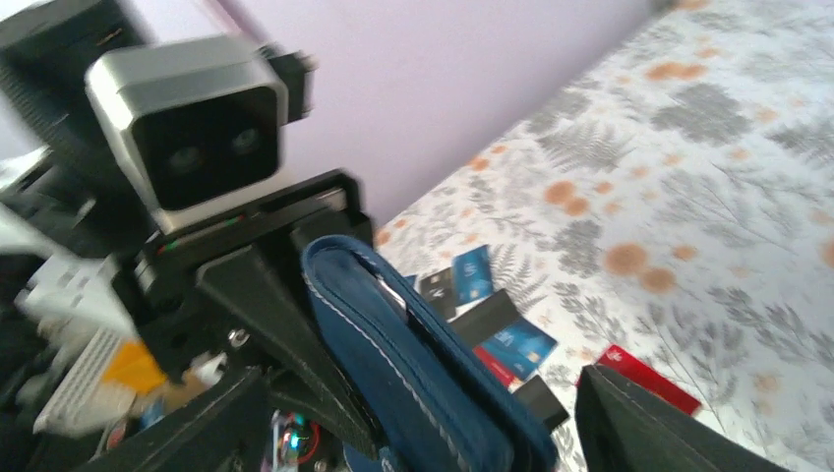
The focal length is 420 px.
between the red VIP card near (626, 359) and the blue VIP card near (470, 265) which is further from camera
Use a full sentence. Checking the red VIP card near (626, 359) against the blue VIP card near (470, 265), the farther from the camera turns out to be the blue VIP card.
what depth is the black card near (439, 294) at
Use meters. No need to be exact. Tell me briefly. The depth of the black card near (439, 294) is 0.56 m.
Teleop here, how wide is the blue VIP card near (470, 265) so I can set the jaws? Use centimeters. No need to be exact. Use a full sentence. The blue VIP card near (470, 265) is approximately 5 cm in width.
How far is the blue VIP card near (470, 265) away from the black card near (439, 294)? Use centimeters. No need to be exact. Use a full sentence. distance from the blue VIP card near (470, 265) to the black card near (439, 294) is roughly 6 cm
